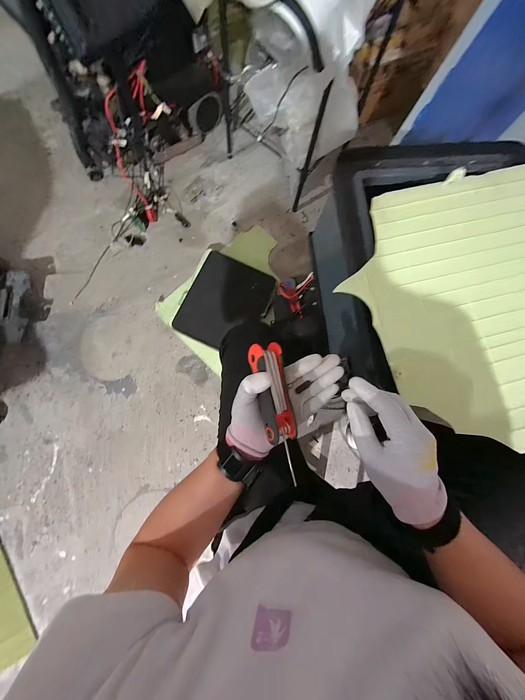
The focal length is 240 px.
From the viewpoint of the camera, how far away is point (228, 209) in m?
1.029

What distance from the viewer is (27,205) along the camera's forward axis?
98.4 centimetres

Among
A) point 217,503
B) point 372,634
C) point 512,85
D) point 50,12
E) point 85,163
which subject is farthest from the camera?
point 85,163

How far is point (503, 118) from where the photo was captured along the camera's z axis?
2.710 ft

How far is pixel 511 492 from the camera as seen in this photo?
0.772 metres

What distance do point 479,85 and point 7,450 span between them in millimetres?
2043

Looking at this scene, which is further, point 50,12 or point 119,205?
point 119,205

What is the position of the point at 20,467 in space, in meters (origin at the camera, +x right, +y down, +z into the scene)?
(-0.834, 0.406, 0.838)

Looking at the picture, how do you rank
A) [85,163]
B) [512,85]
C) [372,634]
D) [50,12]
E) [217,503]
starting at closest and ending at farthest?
[372,634]
[217,503]
[50,12]
[512,85]
[85,163]

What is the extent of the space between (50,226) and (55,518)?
1.099 metres

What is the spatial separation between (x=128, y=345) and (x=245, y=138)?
3.341 ft

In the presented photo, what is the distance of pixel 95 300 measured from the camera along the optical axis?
0.950 m

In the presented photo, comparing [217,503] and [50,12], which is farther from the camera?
[50,12]

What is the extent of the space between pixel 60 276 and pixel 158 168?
0.591 meters

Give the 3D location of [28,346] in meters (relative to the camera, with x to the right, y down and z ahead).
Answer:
(-0.850, -0.013, 0.882)

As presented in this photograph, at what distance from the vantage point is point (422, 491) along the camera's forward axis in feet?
0.764

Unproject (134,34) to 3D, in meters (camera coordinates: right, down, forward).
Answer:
(-0.368, -0.905, 0.696)

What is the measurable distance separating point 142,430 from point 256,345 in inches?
30.52

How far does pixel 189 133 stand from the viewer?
999mm

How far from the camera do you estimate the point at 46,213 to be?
0.993 m

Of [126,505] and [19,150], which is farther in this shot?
[19,150]

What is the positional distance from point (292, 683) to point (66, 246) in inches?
52.24

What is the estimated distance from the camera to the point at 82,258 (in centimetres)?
97.8
